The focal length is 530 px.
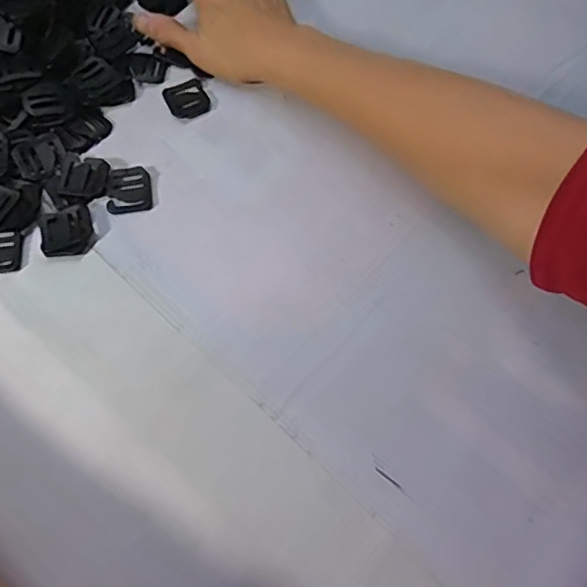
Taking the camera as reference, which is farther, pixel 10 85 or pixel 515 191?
pixel 10 85

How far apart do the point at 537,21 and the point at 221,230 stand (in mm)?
325

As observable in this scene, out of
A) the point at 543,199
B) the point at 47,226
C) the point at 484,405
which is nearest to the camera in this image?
the point at 543,199

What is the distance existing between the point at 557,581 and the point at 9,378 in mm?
327

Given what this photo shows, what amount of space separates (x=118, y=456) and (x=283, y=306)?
5.16 inches

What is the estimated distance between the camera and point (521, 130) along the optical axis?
0.904ft

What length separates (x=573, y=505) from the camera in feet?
0.923

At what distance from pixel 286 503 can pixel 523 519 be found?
0.128 meters

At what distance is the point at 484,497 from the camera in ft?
0.948

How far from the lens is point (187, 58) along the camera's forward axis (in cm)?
40.3

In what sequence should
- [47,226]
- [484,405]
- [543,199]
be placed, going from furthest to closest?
[47,226] > [484,405] > [543,199]

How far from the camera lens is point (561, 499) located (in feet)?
0.930

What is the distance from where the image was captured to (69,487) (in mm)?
297

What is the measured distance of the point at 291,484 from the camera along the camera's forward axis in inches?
11.66

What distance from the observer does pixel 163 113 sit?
0.397 meters

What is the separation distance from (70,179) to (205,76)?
5.07 inches

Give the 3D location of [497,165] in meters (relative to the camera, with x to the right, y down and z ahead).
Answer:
(0.113, -0.071, 0.287)

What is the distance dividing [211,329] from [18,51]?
265mm

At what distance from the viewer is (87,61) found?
405mm

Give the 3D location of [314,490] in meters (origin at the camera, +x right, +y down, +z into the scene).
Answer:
(0.012, 0.110, 0.295)

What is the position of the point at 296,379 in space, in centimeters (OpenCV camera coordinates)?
(0.2, 5.3, 32.1)

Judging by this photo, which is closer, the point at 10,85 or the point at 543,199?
the point at 543,199

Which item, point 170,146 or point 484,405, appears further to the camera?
point 170,146
